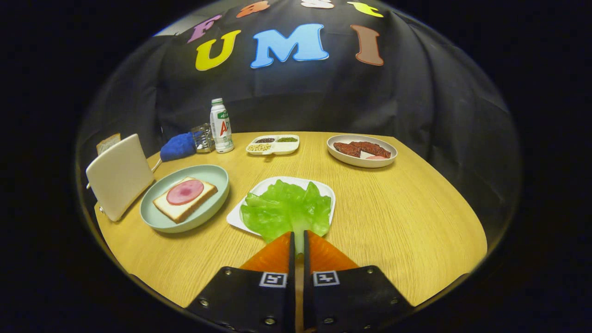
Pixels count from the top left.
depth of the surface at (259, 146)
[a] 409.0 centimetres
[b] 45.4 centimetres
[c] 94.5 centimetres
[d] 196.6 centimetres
b

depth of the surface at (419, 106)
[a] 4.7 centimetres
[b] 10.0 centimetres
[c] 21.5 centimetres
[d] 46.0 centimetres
d

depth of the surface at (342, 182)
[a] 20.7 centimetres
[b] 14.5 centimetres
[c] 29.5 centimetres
c

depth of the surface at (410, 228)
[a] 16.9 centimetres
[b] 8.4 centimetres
a

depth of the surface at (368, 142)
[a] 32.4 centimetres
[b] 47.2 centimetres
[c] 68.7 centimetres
b

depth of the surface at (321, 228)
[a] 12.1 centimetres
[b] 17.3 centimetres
b

